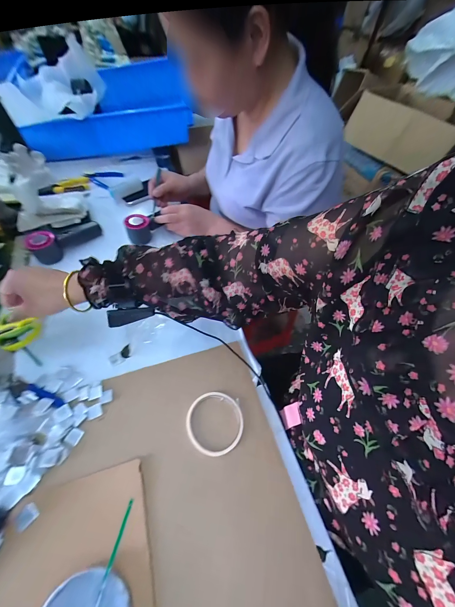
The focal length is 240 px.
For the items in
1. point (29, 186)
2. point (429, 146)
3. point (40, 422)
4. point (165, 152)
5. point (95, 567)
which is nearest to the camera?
point (95, 567)

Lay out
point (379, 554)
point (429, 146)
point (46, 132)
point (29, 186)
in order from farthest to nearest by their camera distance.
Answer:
point (429, 146)
point (46, 132)
point (29, 186)
point (379, 554)

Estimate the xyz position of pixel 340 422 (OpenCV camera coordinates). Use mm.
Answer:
(102, 107, 213)

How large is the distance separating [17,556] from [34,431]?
0.14 meters

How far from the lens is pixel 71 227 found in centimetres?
58.2

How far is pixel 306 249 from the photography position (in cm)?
24.2

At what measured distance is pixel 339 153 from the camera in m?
0.41

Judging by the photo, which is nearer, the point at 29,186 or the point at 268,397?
the point at 268,397

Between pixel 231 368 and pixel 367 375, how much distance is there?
0.941ft

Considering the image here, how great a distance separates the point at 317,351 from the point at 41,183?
0.68m

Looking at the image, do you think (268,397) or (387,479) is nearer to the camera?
(387,479)

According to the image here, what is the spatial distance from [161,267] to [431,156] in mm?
1490

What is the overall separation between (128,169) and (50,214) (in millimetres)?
368

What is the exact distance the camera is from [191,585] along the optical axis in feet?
0.99

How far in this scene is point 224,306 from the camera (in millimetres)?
343

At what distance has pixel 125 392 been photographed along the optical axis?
1.317 feet

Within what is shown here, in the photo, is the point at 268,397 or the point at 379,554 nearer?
the point at 379,554

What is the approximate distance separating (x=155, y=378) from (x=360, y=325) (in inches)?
13.57

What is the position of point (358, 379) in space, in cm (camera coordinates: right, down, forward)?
(10.5, 6.1, 18.8)

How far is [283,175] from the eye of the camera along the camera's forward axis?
0.43 m

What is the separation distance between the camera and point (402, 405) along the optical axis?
0.555 ft

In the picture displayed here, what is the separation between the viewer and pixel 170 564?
308mm

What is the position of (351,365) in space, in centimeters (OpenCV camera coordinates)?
(10.2, 5.1, 19.4)
